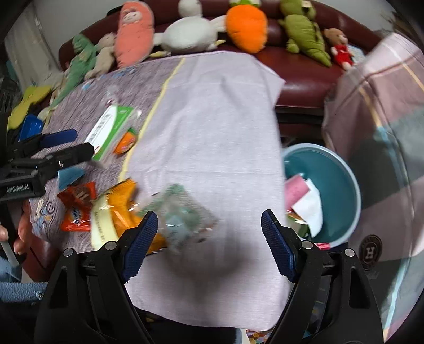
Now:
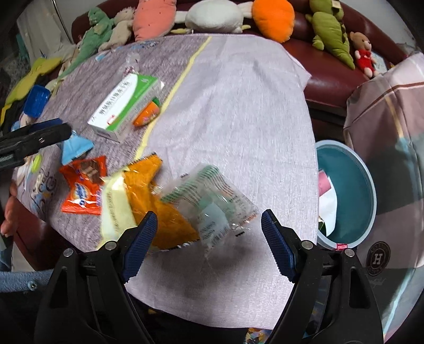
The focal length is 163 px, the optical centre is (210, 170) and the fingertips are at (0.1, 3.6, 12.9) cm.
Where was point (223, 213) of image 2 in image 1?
[184, 223]
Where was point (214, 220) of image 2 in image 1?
[176, 229]
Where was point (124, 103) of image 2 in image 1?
[106, 134]
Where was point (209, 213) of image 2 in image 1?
[172, 224]
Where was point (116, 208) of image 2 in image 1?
[102, 224]
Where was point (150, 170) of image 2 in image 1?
[126, 192]
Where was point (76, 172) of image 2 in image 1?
[71, 196]
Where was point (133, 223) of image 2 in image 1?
[115, 235]
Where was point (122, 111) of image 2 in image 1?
[104, 141]
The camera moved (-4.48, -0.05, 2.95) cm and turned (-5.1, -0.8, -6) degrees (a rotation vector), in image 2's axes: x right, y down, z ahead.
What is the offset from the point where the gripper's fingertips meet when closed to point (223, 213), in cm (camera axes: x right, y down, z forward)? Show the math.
In image 1: (184, 223)
Lens distortion: small
With the camera's turn undone = (184, 223) rotated by (5.1, 0.8, 6) degrees = (182, 205)
Shift in x = 182 - 223 = -41 px
Pixels from centre = 182 - 210 = -28 px
Depth = (focal length × move right - pixels from centre × move ahead) / shift = (163 × (-4.48) - (-28) × 2.95) / (-41) = (-730.24 - (-82.6)) / (-41) = -647.64 / (-41) = 15.8 cm
Right of the camera = (x - centre x) × depth / focal length = (223 - 210) × 15.8 / 163 = 1.3 cm
Down from the camera = (y - centre y) × depth / focal length = (213 - 170) × 15.8 / 163 = 4.2 cm
Offset = (right, down, depth) - fingertips = (1.3, 4.2, 15.8) - (0.1, 3.6, 12.9) = (1.2, 0.6, 2.9) cm
Would closing now pinch that exact spot? no
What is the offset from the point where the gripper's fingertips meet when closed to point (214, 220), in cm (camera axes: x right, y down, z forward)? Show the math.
In image 1: (176, 229)
Lens distortion: too large to triangulate
Estimated depth ≈ 15.6 cm
Right of the camera ≈ 0.5 cm
Down from the camera ≈ 4.9 cm
Offset = (right, down, depth) - fingertips = (0.5, 4.9, 15.6) - (0.1, 3.6, 12.9) = (0.4, 1.3, 2.7) cm
Would closing now pinch that exact spot? no
